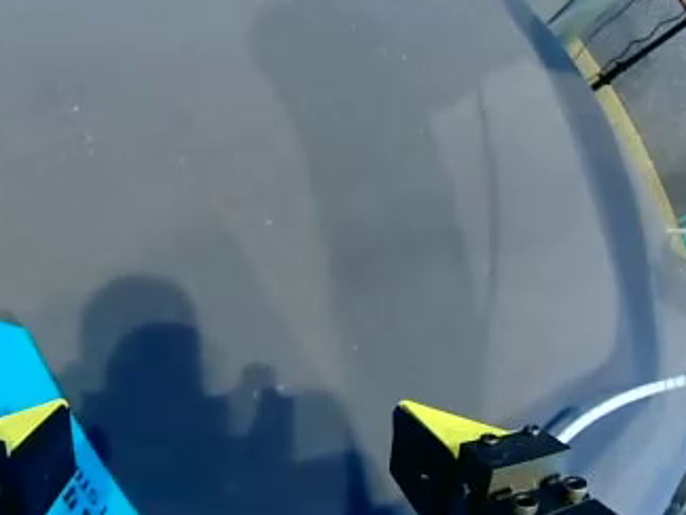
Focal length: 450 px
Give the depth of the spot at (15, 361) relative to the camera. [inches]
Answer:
It's 6.9 inches away.
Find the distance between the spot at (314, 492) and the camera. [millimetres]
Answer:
264 millimetres or so.
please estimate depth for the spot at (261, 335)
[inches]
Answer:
The camera is 10.7 inches from the spot at (261, 335).
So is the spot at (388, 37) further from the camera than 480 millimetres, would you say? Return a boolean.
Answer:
False
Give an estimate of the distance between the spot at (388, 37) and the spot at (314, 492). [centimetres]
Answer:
About 37.0 centimetres.
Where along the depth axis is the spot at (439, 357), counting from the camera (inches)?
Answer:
That's 12.5 inches.
